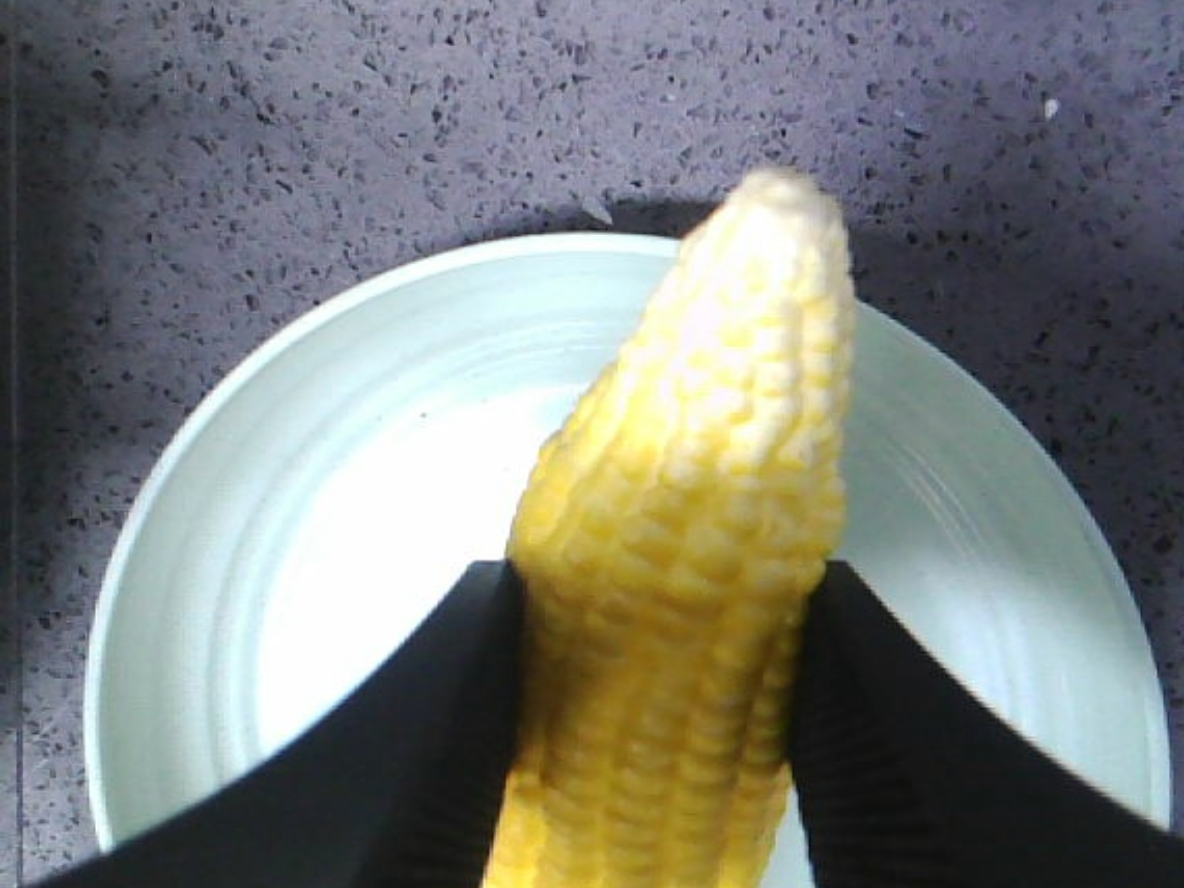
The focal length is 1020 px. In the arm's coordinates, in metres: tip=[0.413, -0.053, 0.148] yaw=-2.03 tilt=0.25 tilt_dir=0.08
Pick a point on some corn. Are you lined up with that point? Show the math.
Corn: pixel (679, 515)
Going straight down, the gripper lands at: (663, 638)
Gap right in the image ≈ 0.003 m
Gap up in the image ≈ 0.018 m
Image right, in the arm's axes = (cos(yaw), sin(yaw)) = (cos(-2.03), sin(-2.03)) = (-0.443, -0.896)
Image up, in the arm's axes = (-sin(yaw), cos(yaw)) = (0.896, -0.443)
Move = gap right × image right + gap up × image up = 0.003 × (-0.443, -0.896) + 0.018 × (0.896, -0.443) = (0.015, -0.011) m
Goal = tip + move = (0.413, -0.053) + (0.015, -0.011) = (0.428, -0.064) m
Length of the move = √(0.015² + (-0.011)²) = 0.019 m
Lined up (within 0.02 m)? 0.019 < 0.02, so yes
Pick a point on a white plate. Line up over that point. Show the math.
White plate: pixel (357, 459)
Going straight down, the gripper lands at: (663, 638)
Gap right in the image ≈ -0.069 m
Gap up in the image ≈ 0.000 m
Image right, in the arm's axes = (cos(yaw), sin(yaw)) = (cos(-2.03), sin(-2.03)) = (-0.443, -0.896)
Image up, in the arm's axes = (-sin(yaw), cos(yaw)) = (0.896, -0.443)
Move = gap right × image right + gap up × image up = -0.069 × (-0.443, -0.896) + 0.000 × (0.896, -0.443) = (0.031, 0.062) m
Goal = tip + move = (0.413, -0.053) + (0.031, 0.062) = (0.444, 0.009) m
Length of the move = √(0.031² + 0.062²) = 0.069 m
Lined up already (within 0.02 m)? 0.069 ≥ 0.02, so no
